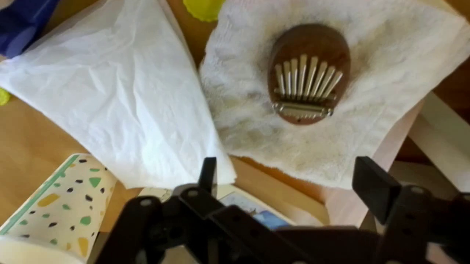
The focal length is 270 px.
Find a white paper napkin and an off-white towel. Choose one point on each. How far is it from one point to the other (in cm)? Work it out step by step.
White paper napkin: at (136, 95), depth ≈ 22.8 cm
Off-white towel: at (286, 147), depth ≈ 22.1 cm
Offset across the image ≈ 13.3 cm
Depth offset = 22.8 - 22.1 = 0.7 cm
Distance = √(offset across the image² + depth offset²) = √(13.3² + 0.7²) = 13.3 cm
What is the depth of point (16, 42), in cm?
18.1
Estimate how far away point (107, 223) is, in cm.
39.7
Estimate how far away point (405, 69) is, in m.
0.169
